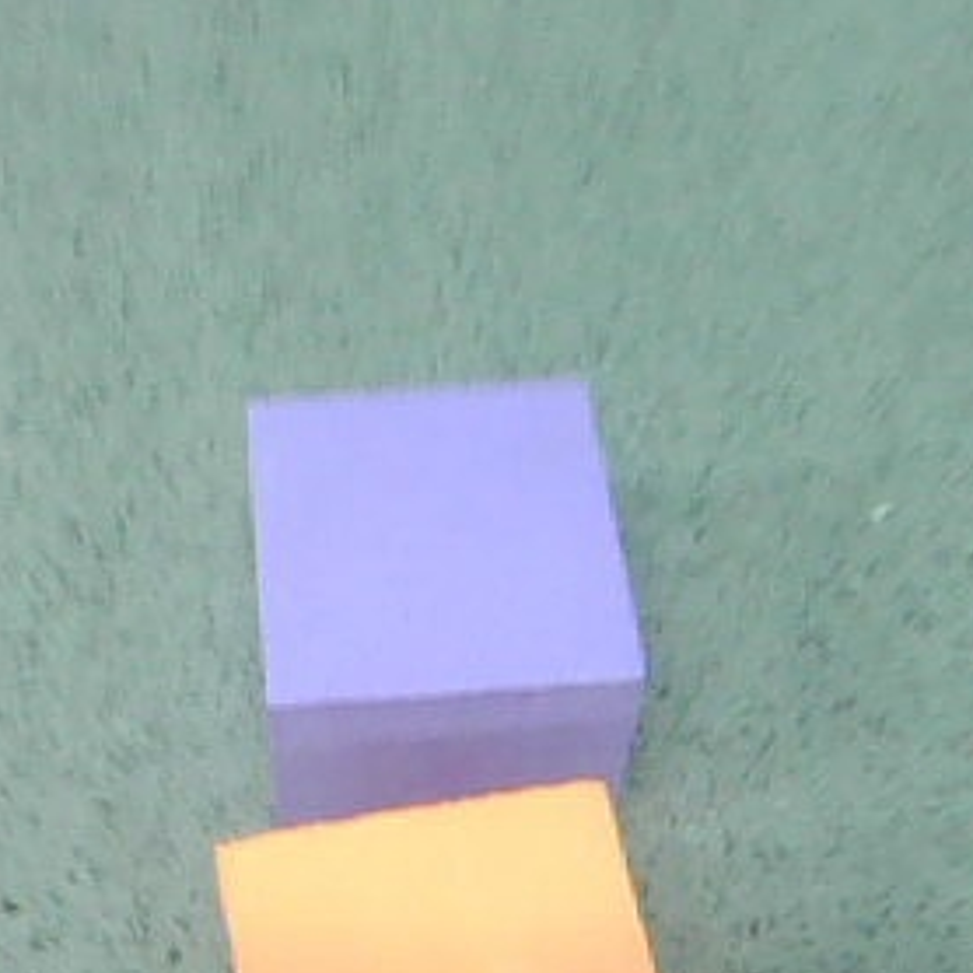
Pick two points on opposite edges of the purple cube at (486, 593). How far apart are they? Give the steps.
Physical size ≈ 5.9 cm
Edge pixels: (263, 612), (626, 582)
Apparent size = sqrt((626 - 263)^2 + (612 - 582)^2) = 364 px
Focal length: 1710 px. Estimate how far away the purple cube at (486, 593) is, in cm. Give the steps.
Distance = focal length * physical size / apparent size = 1710 * 5.9 / 364 = 27.7 cm
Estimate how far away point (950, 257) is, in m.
0.401
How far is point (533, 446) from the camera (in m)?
0.293
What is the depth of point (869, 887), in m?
0.308
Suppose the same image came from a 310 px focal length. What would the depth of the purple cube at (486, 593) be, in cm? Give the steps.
Distance = focal length * physical size / apparent size = 310 * 5.9 / 364 = 5.0 cm
